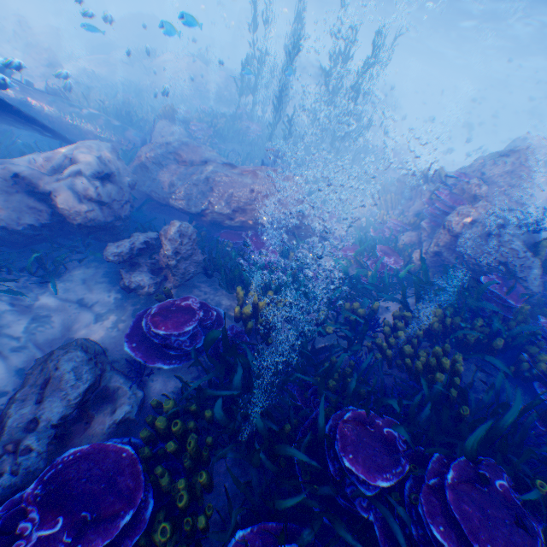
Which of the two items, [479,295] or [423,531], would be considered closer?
[423,531]

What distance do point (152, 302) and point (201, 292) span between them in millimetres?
1113

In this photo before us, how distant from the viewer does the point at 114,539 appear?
2.96m

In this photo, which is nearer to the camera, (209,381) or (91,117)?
(209,381)

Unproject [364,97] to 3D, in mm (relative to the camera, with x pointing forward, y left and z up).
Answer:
(17781, -5918, 11419)

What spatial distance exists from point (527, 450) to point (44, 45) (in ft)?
88.4

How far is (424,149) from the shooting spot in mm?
39625

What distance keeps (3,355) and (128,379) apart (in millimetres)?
2211

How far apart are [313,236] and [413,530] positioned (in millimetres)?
7616

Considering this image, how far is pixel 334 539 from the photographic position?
130 inches

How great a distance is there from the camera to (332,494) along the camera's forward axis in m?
3.58

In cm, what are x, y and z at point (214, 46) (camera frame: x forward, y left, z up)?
(4178, 907, 3467)

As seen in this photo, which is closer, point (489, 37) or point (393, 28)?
point (489, 37)

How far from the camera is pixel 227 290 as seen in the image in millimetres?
6852

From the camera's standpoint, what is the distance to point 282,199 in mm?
8375

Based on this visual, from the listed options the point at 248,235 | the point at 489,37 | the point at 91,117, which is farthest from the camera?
the point at 489,37

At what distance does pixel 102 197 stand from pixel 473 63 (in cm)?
5661

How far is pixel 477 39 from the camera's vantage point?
30.0 meters

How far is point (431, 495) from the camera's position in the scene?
3.18 metres

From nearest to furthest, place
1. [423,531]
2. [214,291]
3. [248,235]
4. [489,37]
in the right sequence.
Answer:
[423,531], [214,291], [248,235], [489,37]

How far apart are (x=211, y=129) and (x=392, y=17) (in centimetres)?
3218

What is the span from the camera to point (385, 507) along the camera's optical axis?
327cm

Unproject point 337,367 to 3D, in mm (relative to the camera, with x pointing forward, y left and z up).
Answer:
(4738, -1103, -1621)
